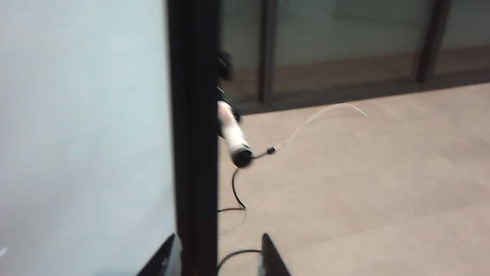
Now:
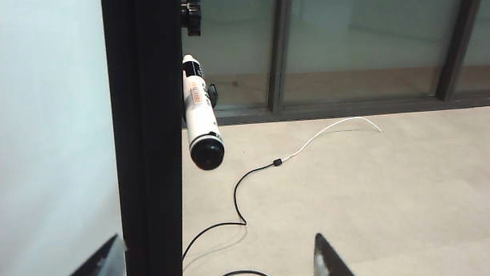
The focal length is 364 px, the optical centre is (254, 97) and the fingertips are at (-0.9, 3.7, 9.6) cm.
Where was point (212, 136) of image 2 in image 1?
[243, 146]
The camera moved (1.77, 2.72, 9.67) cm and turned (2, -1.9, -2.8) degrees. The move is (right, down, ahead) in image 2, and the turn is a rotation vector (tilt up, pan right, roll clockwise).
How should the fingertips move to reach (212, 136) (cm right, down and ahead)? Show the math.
Same point in image 1: (243, 146)
Lens distortion: small
With the camera's turn undone = (243, 146) rotated by (-2, 1.9, 2.8) degrees = (252, 159)
Disparity in x = 252 - 212 = 40 px
Pixels from centre = 252 - 254 = -2 px
Depth = (focal length × move right - pixels from centre × move ahead) / disparity = (364 × 1.77 - (-2) × 9.67) / 40 = (644.28 - (-19.34)) / 40 = 663.62 / 40 = 16.6 cm
Right of the camera = (x - centre x) × depth / focal length = (212 - 254) × 16.6 / 364 = -1.9 cm
Down from the camera = (y - centre y) × depth / focal length = (136 - 97) × 16.6 / 364 = 1.8 cm
From the fingertips = (right, down, depth) - fingertips = (-1.9, 1.8, 16.6) - (-0.9, 3.7, 9.6) = (-1.0, -1.9, 7.0) cm
Would the fingertips close on that exact spot? no
